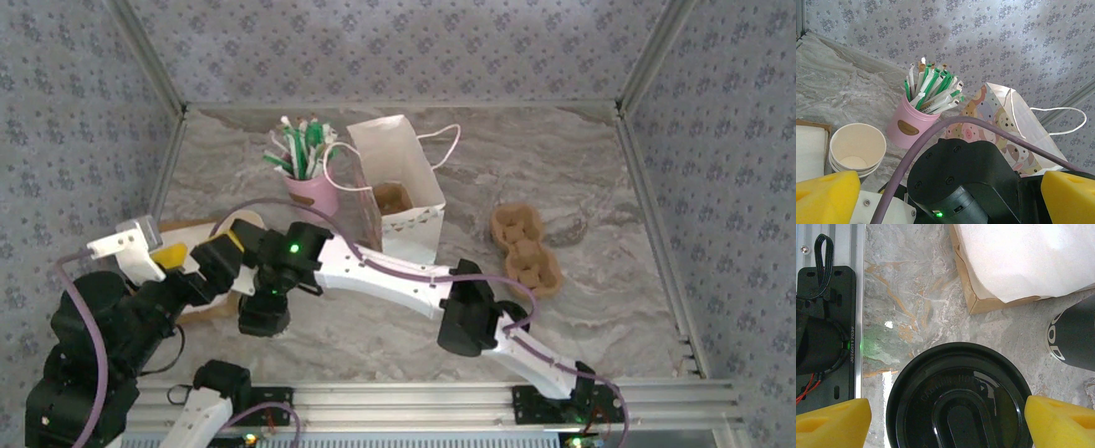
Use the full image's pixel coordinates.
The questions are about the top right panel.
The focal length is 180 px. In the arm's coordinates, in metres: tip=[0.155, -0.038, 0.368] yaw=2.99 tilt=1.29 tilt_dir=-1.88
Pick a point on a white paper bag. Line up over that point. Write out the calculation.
White paper bag: at (1015, 126)
Spot straight below the gripper: (923, 202)
Offset right in the picture ~ 0.192 m
Offset up in the picture ~ 0.191 m
Picture right, in the arm's axes = (cos(yaw), sin(yaw)) = (cos(2.99), sin(2.99)) = (-0.989, 0.151)
Picture up, in the arm's axes = (-sin(yaw), cos(yaw)) = (-0.151, -0.989)
Move = offset right * picture right + offset up * picture up = 0.192 * (-0.989, 0.151) + 0.191 * (-0.151, -0.989) = (-0.219, -0.160) m
Target = tip + move = (0.155, -0.038) + (-0.219, -0.160) = (-0.064, -0.198) m
Distance to move = sqrt((-0.219)**2 + (-0.160)**2) = 0.271 m
Already lined up (within 0.02 m)? 0.271 >= 0.02, so no
